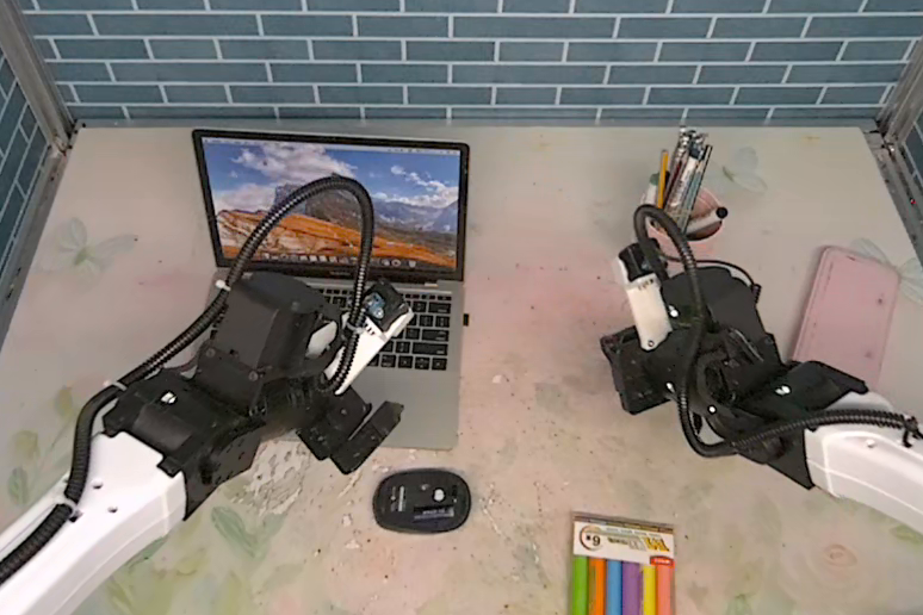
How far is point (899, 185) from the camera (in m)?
1.22
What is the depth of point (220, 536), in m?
0.87
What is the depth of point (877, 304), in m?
1.02
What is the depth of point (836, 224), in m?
1.14
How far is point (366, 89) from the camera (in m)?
1.23
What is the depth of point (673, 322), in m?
0.69
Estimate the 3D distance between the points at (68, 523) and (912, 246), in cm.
104.4
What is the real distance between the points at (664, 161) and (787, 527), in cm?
39.6
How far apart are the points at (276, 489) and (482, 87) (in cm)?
60.1
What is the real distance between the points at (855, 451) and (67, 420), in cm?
78.3
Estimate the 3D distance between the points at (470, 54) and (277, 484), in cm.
60.1
